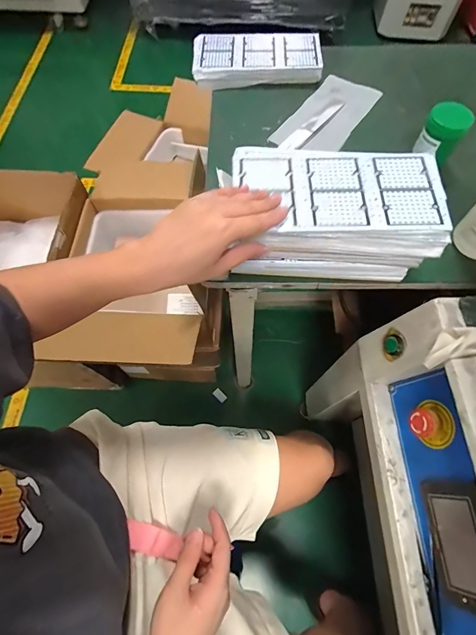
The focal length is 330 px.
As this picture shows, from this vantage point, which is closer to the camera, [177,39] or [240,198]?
[240,198]

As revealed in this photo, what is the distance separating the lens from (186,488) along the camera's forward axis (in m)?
0.480

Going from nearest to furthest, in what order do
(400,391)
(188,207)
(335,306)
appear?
(188,207) → (400,391) → (335,306)

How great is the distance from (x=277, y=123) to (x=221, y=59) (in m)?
0.193

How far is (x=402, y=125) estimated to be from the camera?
1.998 ft

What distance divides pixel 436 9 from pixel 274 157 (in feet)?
8.373

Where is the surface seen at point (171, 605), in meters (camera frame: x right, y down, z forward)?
(-0.065, 0.282, 0.318)

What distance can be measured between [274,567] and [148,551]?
0.724m

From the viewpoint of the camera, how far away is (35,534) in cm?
24.6

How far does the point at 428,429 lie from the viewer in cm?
44.1

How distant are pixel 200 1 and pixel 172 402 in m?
2.220

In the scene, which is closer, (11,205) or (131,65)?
(11,205)

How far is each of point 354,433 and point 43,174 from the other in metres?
1.086

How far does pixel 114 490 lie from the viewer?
0.440 metres

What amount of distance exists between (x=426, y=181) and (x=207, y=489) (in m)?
0.511

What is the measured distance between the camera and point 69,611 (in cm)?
26.2

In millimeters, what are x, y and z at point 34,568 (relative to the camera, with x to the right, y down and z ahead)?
(-150, 185, 240)

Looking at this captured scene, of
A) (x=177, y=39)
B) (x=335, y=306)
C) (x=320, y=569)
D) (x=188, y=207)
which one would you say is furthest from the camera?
(x=177, y=39)

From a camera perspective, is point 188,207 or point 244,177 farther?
point 244,177

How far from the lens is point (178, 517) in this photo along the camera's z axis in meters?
0.467

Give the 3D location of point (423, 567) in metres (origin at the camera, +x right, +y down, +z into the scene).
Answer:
(0.252, 0.341, 0.439)

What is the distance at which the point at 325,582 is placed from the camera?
916 mm

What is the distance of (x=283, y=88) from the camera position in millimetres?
653
